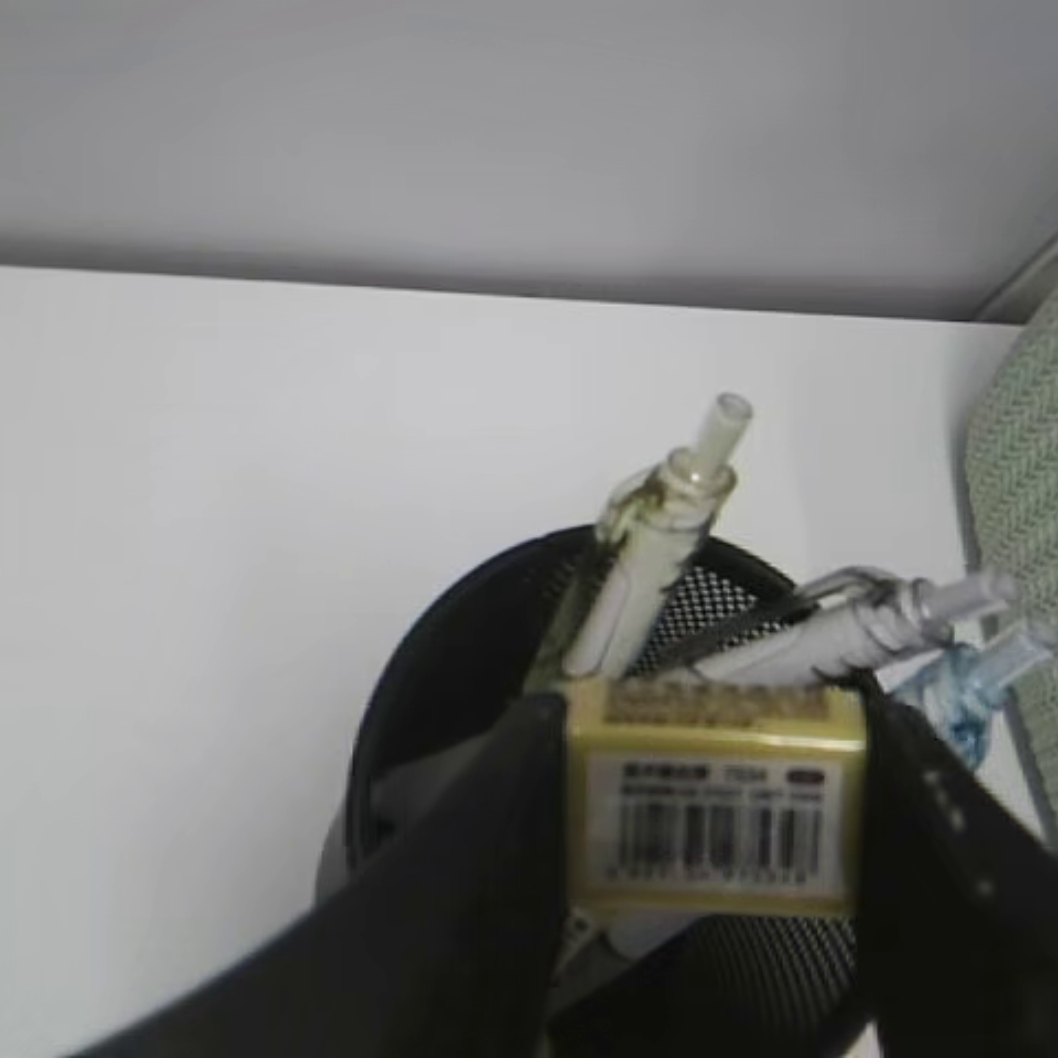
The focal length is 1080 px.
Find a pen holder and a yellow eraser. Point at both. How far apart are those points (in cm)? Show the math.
Pen holder: at (763, 986), depth ≈ 16.7 cm
Yellow eraser: at (715, 794), depth ≈ 11.1 cm
Gap in the image plane ≈ 4.6 cm
Depth gap = 16.7 - 11.1 = 5.6 cm
Distance = √(gap in the image plane² + depth gap²) = √(4.6² + 5.6²) = 7.2 cm
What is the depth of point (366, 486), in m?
0.26
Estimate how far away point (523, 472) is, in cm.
27.1
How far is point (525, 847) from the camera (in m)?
0.10
